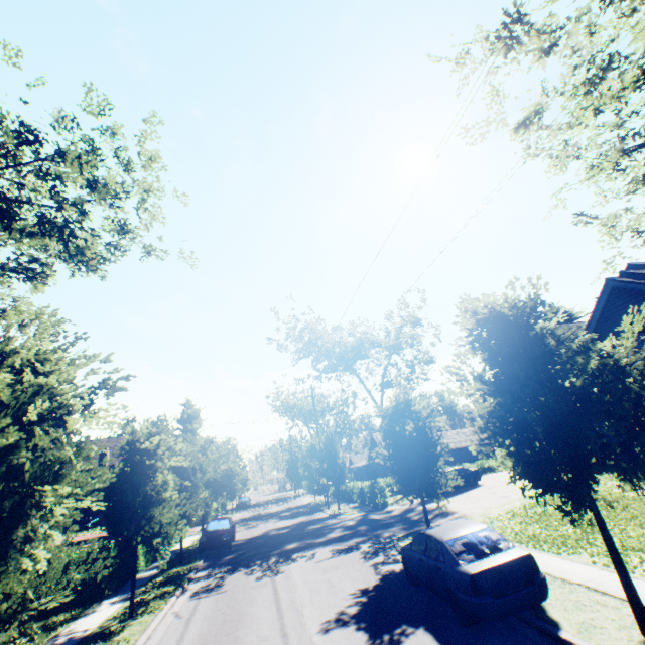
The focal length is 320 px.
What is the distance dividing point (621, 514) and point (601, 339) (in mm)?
8541

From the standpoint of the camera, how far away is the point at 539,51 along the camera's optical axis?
7.00m

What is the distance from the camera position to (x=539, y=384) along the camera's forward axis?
6.96 metres

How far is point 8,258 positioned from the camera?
883cm

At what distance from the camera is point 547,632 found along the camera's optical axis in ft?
20.7

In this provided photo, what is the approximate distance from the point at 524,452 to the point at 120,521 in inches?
520

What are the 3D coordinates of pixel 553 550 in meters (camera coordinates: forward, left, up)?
(10.66, -7.64, -7.54)

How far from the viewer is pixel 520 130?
8.91 m

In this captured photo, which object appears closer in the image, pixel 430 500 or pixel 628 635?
pixel 628 635

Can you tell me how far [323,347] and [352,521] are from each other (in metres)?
17.7

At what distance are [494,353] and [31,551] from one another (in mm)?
9189

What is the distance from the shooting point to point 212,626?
365 inches

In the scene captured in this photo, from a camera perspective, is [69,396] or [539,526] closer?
[69,396]

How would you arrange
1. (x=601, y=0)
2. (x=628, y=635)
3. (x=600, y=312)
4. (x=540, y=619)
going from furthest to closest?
(x=600, y=312)
(x=540, y=619)
(x=628, y=635)
(x=601, y=0)

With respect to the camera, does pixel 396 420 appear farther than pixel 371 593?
Yes

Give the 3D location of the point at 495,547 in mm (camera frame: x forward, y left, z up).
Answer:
(7562, -4053, -5282)

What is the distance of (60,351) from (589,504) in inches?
450

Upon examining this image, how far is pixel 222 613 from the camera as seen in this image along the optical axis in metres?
10.1

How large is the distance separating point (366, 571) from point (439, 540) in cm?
513

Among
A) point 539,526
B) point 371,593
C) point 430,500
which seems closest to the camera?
point 371,593

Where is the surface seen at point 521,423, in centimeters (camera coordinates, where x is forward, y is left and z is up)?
(711, -439, -223)

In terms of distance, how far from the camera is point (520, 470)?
7.61 metres

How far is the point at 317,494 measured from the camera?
51.3 metres
